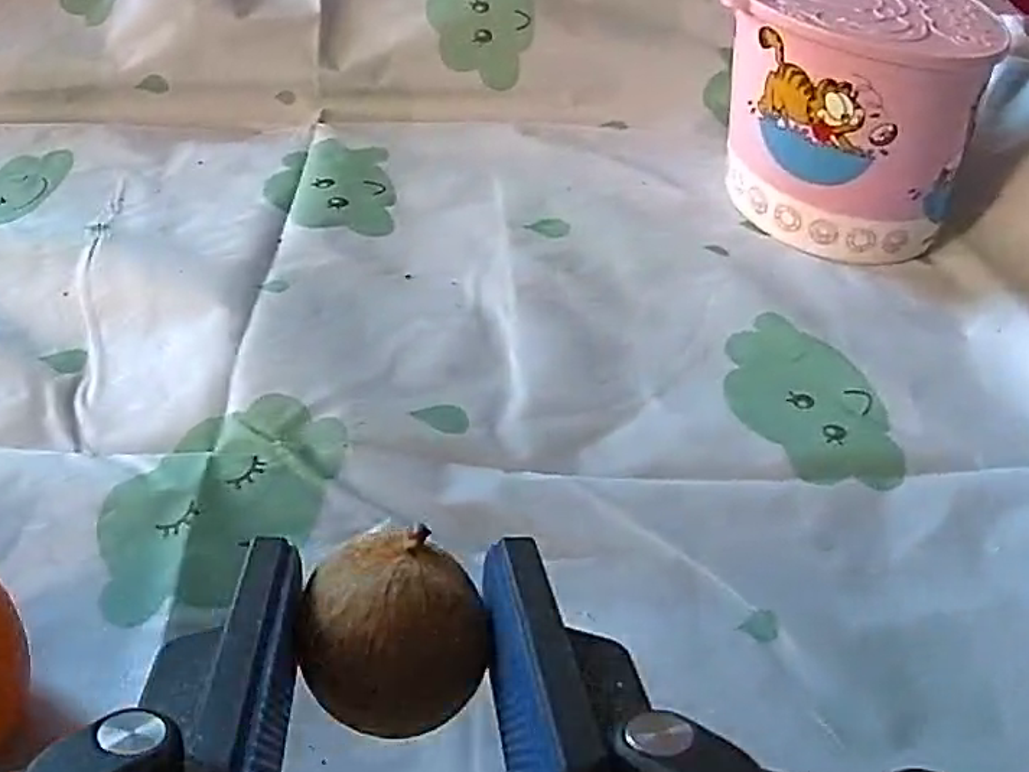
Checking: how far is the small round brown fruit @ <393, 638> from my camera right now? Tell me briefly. Roughly 10cm from the viewpoint.
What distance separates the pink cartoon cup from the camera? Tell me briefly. Around 22cm.
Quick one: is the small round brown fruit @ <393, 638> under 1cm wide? No.
